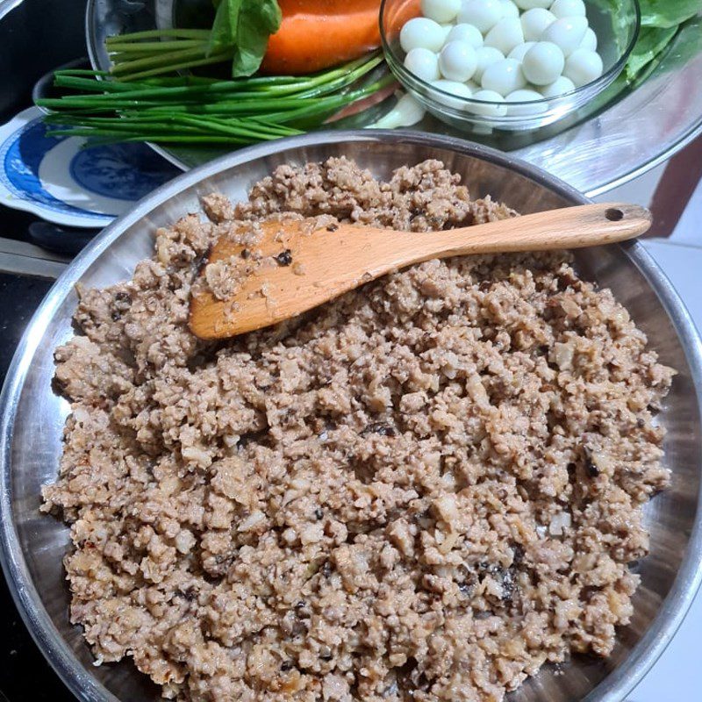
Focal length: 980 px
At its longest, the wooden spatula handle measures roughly 0.144 m.
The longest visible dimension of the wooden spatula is 0.282 m.
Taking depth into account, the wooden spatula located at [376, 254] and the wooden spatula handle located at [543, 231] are 0.103 m apart.
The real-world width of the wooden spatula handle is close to 0.023 m.
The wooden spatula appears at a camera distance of 0.606 m.
